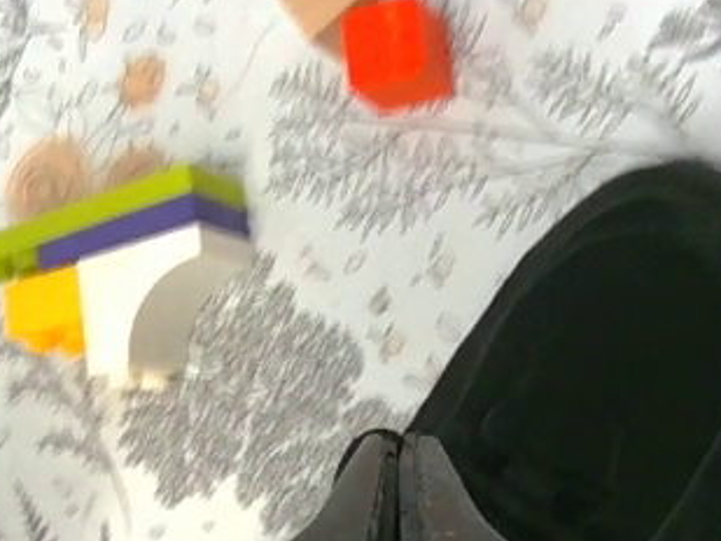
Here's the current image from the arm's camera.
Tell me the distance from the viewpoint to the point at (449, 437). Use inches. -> roughly 9.1 in
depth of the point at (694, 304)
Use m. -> roughly 0.219 m
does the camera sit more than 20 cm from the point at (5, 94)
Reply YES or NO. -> YES
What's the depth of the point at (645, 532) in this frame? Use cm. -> roughly 20.8 cm
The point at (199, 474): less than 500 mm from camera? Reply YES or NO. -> YES
